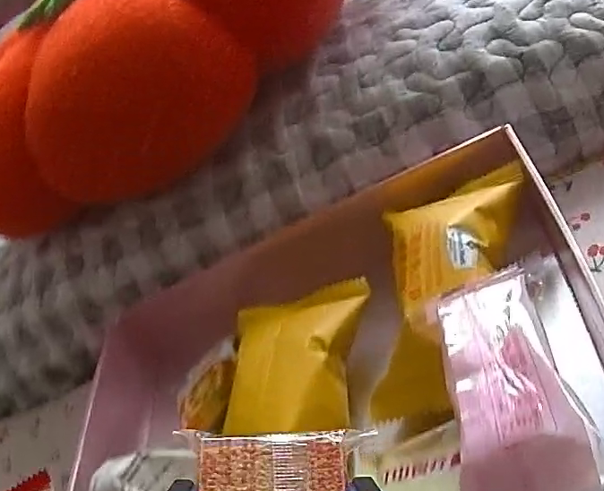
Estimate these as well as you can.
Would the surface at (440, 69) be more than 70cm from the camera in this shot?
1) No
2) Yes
1)
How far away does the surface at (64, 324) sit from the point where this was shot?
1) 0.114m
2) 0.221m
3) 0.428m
3)
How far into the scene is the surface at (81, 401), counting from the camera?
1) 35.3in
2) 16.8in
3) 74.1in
2)
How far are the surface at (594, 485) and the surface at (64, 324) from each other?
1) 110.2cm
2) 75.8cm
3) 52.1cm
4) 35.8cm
4)
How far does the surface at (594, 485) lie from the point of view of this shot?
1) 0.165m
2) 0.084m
1)
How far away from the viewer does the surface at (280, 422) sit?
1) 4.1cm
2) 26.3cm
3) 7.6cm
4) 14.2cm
2)
